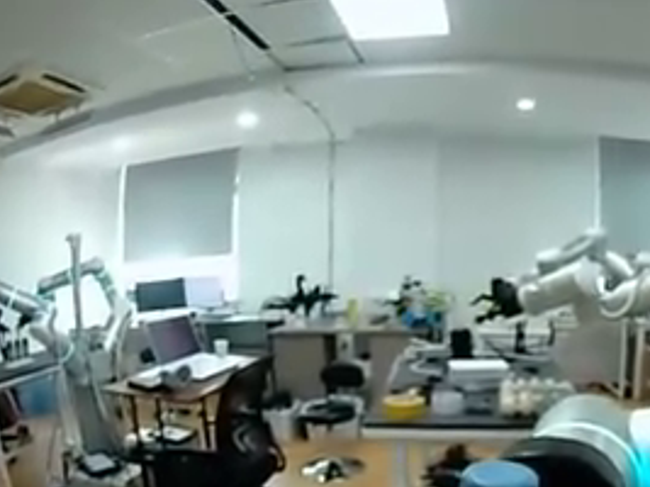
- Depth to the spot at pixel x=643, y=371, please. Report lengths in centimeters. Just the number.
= 382.4
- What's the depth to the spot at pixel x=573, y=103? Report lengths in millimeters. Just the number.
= 3695
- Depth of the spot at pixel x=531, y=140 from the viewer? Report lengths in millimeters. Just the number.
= 4632
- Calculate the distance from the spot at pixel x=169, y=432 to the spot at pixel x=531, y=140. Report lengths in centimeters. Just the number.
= 400.4
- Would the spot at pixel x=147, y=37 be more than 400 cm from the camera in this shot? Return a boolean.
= false
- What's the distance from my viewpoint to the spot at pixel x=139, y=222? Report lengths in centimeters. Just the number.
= 587.8
